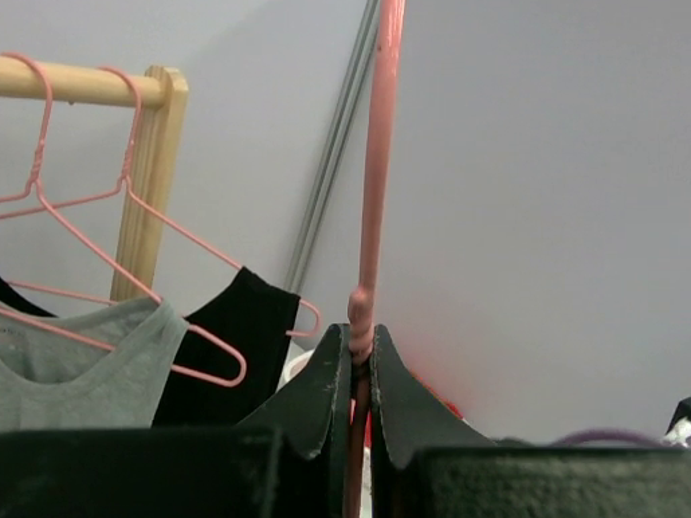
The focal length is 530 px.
1. Would the spot at (648, 379) be farther from the viewpoint than the spot at (487, 348)?
No
2. The spot at (648, 379) to the spot at (172, 271), how far? Give it in inches. Tell me briefly.
Roughly 31.6 in.
3. please estimate depth for the spot at (200, 180)
Give it in inches. Tell me briefly.
Approximately 34.7 in.
4. Is the spot at (172, 271) farther from the camera than the spot at (75, 381)?
Yes
5. Looking at this photo, what's the depth of the spot at (117, 160)? Give it in inches. Tell me briefly.
29.5 in.
6. Report the depth value at the spot at (599, 183). Give it in inches. Tell me briefly.
Roughly 31.4 in from the viewpoint.
